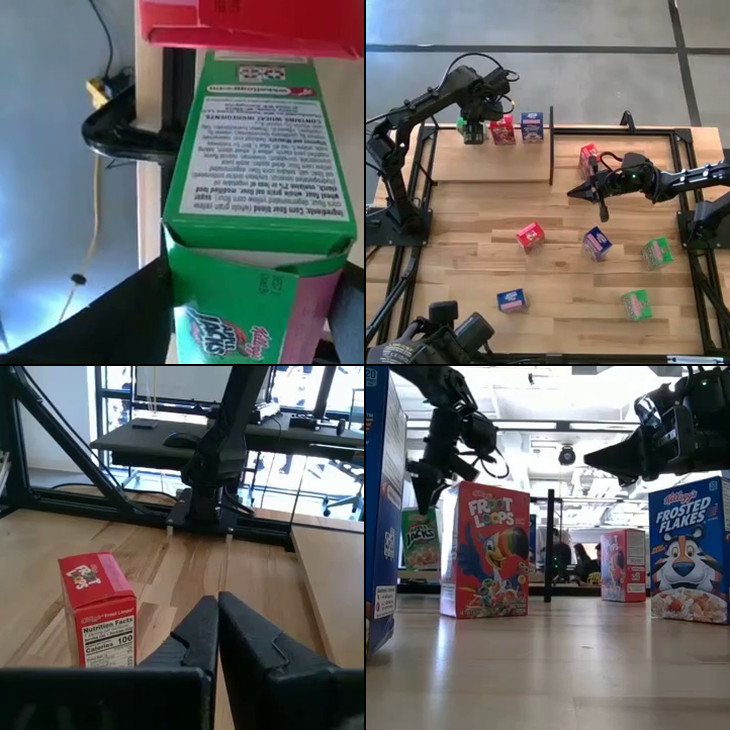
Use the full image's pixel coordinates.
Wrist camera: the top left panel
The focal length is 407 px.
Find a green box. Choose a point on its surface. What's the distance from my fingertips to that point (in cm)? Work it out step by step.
Where the fingertips would meet: pixel (255, 278), depth: about 11.0 cm
Green box: pixel (251, 165), depth: about 9.8 cm
Forward = object depth - fingertip depth = 9.8 - 11.0 = -1.2 cm
Right of the fingertips: about -0.2 cm
Down from the fingertips: about -2.9 cm
Straight-line distance = sqrt(forward^2 + right^2 + down^2) = sqrt((-1.2)^2 + (-0.2)^2 + (-2.9)^2) = 3.1 cm
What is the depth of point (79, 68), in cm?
123.0
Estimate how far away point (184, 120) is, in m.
0.257
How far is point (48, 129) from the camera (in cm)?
139.2
